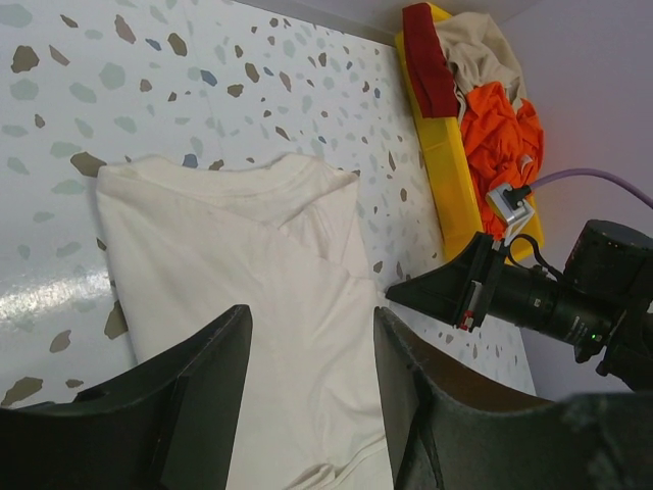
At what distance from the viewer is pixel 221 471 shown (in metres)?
0.106

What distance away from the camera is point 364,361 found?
407 millimetres

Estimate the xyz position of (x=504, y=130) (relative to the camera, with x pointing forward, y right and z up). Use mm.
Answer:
(547, 237, 163)

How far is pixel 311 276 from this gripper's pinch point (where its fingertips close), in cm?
22.8

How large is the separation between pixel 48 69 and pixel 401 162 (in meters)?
0.384

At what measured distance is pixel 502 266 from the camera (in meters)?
0.381

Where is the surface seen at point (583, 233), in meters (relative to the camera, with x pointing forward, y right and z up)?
(0.353, 0.224, 0.014)

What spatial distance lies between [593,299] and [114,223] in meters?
0.405

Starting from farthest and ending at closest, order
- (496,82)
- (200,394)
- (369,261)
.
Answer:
(496,82), (369,261), (200,394)

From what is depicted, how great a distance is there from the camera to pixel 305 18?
17.25 inches

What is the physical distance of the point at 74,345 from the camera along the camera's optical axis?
0.767 ft

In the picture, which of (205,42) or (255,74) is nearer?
(205,42)

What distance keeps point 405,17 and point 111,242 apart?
0.464 m

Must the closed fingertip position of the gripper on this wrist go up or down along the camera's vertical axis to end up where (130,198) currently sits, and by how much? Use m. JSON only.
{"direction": "up", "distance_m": 0.058}

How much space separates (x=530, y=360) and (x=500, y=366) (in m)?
0.163

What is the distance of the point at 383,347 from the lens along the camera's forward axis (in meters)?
0.120

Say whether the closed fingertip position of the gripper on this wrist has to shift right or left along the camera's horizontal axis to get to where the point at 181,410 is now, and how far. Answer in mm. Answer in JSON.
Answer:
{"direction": "left", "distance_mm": 21}

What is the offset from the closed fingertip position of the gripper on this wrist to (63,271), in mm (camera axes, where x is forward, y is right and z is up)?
(88, -154, 11)

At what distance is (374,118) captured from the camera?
49.6 centimetres

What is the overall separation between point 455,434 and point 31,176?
0.274 metres

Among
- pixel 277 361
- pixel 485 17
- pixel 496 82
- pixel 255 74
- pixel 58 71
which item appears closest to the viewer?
pixel 58 71

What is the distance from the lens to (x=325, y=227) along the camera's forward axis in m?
0.381

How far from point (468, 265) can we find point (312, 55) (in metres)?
0.281

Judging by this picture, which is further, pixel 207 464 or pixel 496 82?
pixel 496 82

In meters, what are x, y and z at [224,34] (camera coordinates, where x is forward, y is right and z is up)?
(0.354, -0.097, 0.192)

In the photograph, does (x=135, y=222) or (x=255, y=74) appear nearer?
(x=135, y=222)

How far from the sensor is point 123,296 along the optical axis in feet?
0.841
